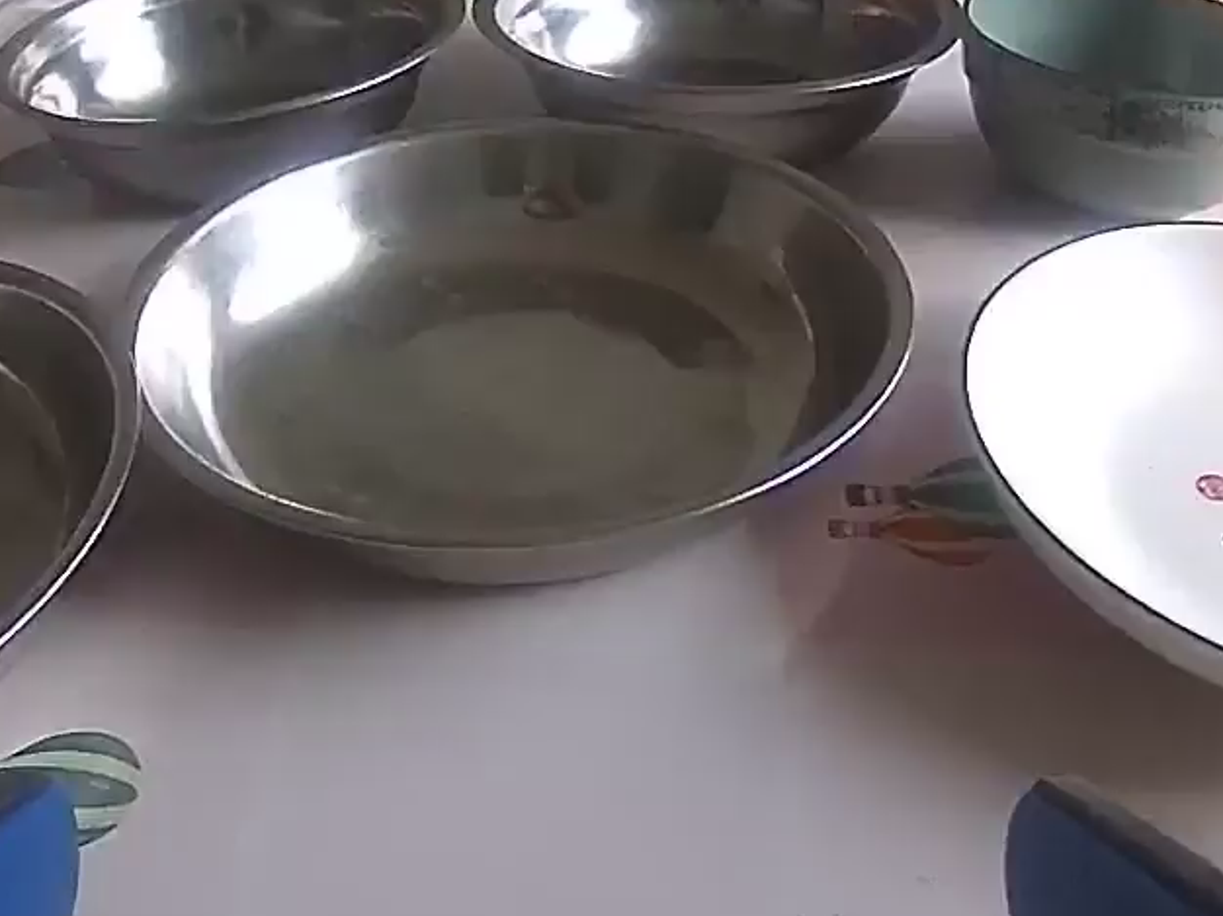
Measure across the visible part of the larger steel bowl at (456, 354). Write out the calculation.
Physical size ≈ 18.4 cm
Edge pixels: (133, 352), (905, 352)
Apparent size = 905 - 133 = 772 px
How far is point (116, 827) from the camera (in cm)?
27.2
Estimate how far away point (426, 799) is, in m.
0.275
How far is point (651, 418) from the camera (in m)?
0.362
